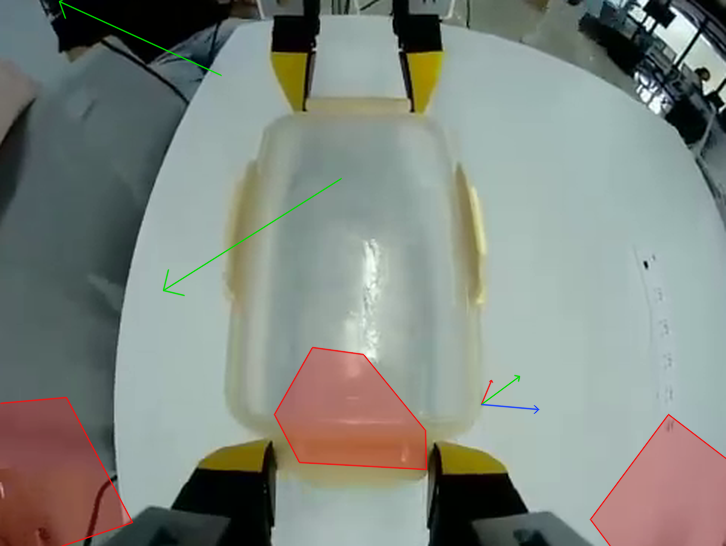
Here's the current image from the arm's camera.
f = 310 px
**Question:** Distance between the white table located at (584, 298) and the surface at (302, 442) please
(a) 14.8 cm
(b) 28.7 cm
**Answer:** b

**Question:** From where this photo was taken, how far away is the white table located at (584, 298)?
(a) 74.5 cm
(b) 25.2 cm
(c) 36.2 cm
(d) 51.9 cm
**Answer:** b

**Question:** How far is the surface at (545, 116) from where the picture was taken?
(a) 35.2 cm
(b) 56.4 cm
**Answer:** a

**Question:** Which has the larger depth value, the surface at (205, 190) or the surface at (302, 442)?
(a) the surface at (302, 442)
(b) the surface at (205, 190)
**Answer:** b

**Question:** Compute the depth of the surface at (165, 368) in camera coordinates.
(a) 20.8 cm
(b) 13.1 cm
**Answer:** a

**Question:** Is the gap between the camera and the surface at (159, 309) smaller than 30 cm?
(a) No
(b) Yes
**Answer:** b

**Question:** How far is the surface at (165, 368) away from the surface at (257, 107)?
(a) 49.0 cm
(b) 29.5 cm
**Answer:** b

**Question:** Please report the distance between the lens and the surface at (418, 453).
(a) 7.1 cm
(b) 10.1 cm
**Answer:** b

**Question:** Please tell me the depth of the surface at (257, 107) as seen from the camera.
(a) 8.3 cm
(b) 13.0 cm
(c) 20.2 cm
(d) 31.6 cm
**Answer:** d

